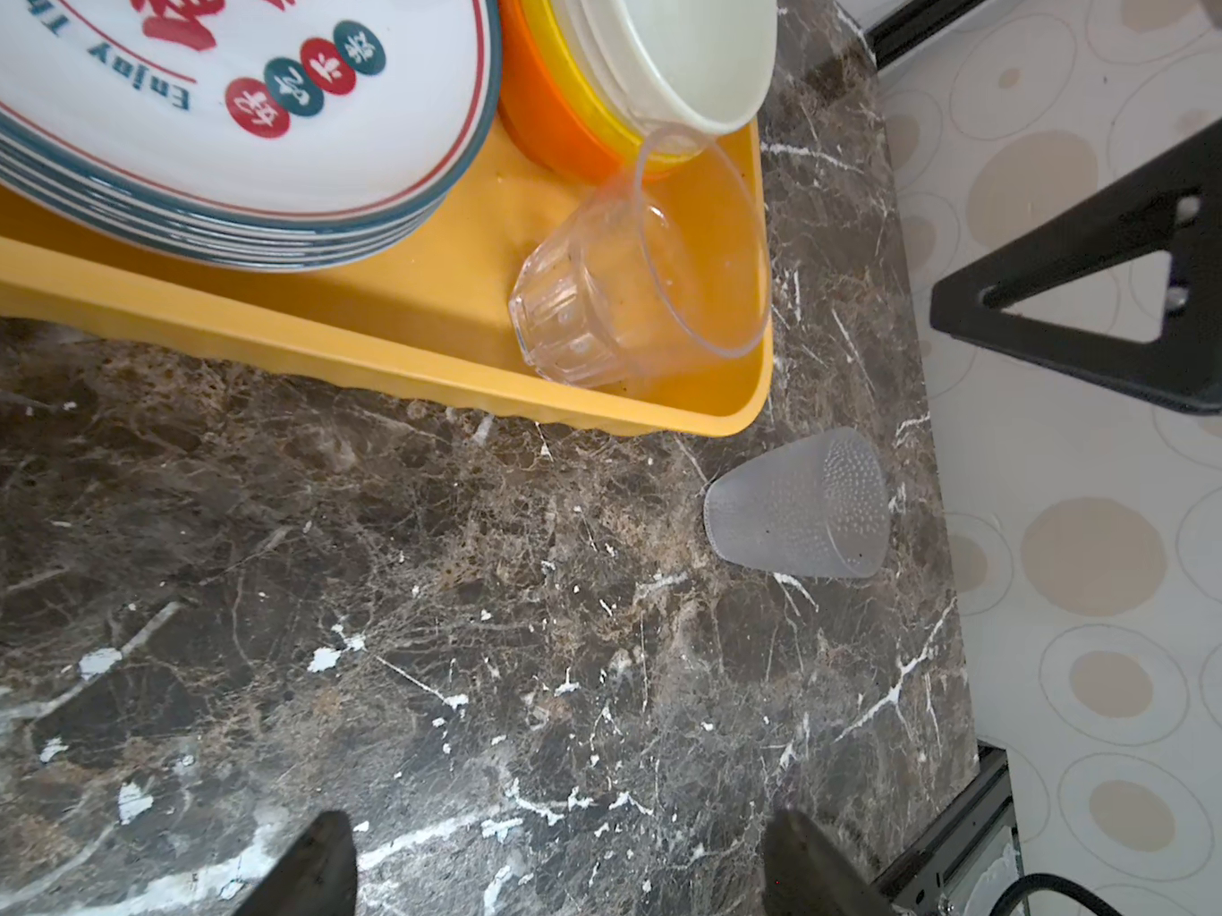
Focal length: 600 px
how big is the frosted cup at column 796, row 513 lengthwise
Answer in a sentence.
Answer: End to end, the frosted cup at column 796, row 513 spans about 9.7 cm.
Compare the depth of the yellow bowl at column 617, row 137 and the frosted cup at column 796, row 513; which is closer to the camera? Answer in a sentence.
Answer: Measured from the camera, the closer of the yellow bowl at column 617, row 137 and the frosted cup at column 796, row 513 is the yellow bowl.
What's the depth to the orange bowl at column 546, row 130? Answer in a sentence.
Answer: In camera coordinates, the orange bowl at column 546, row 130 has a depth of 25.4 cm.
